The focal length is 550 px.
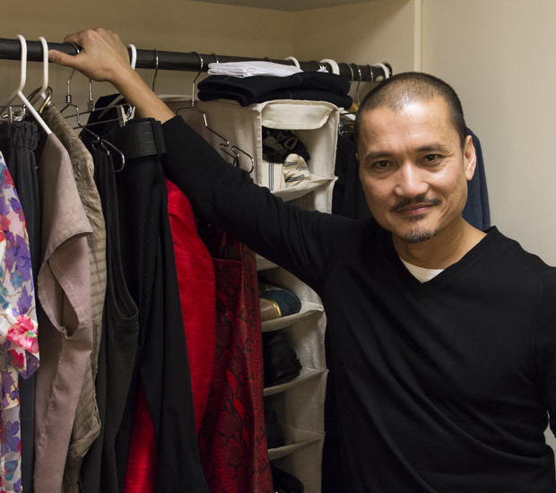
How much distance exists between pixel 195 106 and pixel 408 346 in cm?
80

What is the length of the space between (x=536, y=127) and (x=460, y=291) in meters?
0.68

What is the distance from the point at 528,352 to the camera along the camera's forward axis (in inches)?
38.9

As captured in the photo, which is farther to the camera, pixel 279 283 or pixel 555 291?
pixel 279 283

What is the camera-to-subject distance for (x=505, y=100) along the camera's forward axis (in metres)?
1.54

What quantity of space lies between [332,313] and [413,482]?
1.21 ft

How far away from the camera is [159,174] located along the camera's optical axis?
112 cm

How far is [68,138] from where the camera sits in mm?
1038

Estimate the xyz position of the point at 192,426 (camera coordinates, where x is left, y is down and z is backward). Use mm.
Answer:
(176, 369, -1129)

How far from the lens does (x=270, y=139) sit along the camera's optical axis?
1.45 m

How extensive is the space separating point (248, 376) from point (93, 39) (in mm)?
827

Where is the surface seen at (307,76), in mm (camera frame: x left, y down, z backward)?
(-71, -414, -1339)

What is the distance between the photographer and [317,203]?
1.48m

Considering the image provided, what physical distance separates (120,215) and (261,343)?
1.50 feet

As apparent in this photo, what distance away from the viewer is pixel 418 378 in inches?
42.1

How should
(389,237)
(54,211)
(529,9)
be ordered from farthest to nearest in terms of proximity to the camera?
(529,9) > (389,237) > (54,211)

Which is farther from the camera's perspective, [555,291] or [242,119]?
[242,119]

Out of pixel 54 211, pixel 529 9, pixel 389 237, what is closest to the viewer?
pixel 54 211

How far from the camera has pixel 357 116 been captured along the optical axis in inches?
44.3

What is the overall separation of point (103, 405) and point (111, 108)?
657 mm

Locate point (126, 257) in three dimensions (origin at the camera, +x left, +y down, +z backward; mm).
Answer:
(310, 23, -1128)

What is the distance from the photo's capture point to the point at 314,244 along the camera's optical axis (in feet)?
4.09

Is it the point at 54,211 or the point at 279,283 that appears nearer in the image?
the point at 54,211
